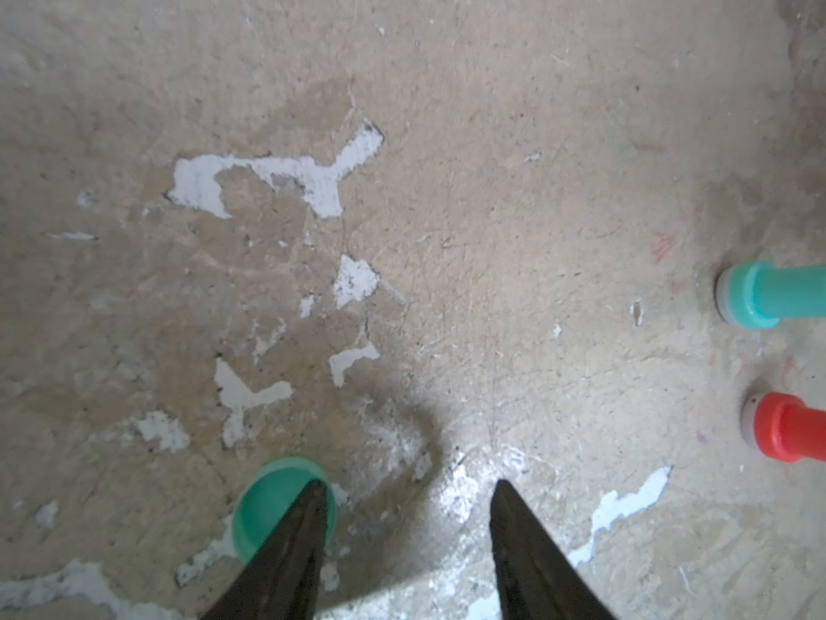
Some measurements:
How far should you strafe to line up with the green stamp at [790, 294]? Measure in centimetres.

right by 14.1

In its own camera frame, must the tool tip rise or drop to point straight at the green stamp at [790, 294]?

up

